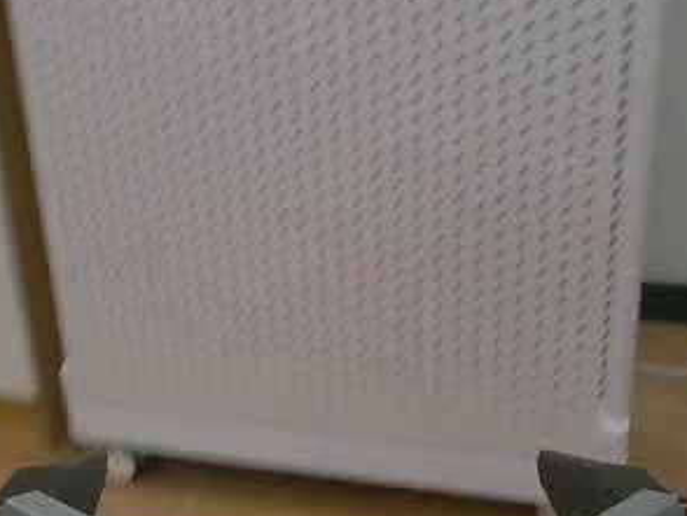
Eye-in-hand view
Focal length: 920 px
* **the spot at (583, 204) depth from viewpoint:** 28.9 in
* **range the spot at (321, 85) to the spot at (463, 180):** 5.5 in
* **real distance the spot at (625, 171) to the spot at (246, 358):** 14.8 in
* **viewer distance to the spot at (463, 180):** 29.6 in
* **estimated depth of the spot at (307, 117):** 30.1 in
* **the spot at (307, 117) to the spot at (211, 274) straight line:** 7.0 in
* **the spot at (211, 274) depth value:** 33.2 in
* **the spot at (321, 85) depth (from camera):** 29.6 in
